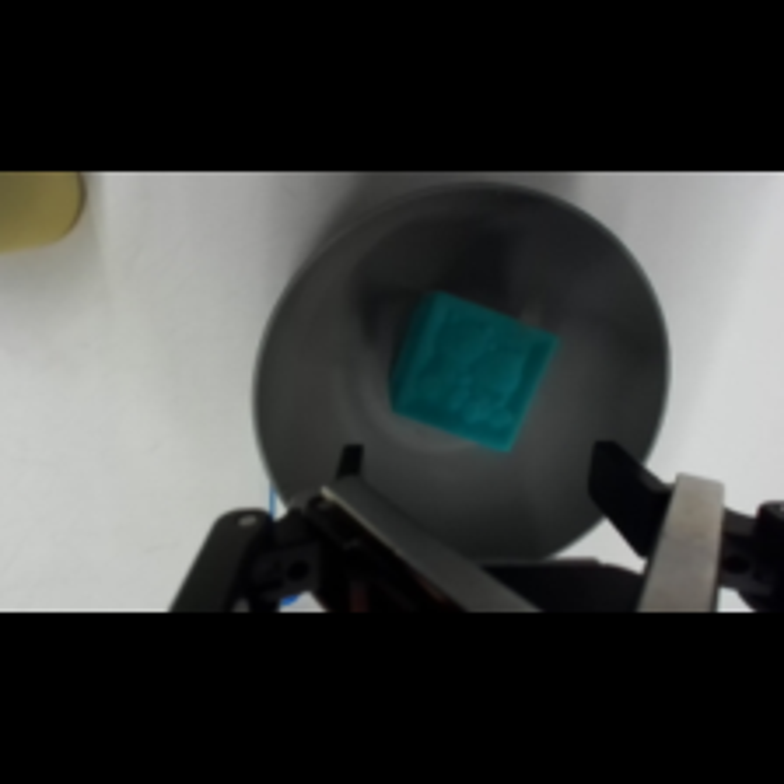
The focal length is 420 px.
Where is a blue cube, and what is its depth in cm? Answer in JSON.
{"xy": [463, 369], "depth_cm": 18.6}
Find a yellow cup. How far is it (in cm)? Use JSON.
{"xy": [36, 208], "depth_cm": 16.4}
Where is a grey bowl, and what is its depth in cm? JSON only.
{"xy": [334, 337], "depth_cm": 21.8}
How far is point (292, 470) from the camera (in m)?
0.189
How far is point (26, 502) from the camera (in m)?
0.236
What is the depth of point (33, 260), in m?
0.202
